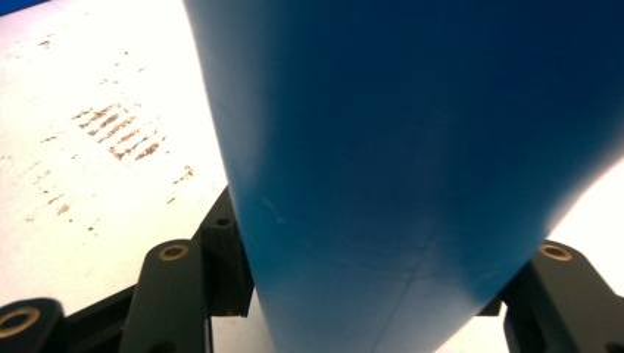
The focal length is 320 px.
Depth-wise, of the white worktop at [96, 191] and point [565, 319], the nearer is point [565, 319].
Measured in 3D, the distance from point [565, 319] to the white worktop at [96, 191] is 0.209 meters.
The direct distance between point [21, 208] and point [44, 83] works out to 0.121 meters.
Between point [617, 184] and point [598, 258], the lens is nearest to point [598, 258].
Between point [44, 83] and point [37, 218], the object deeper in the scene is point [44, 83].
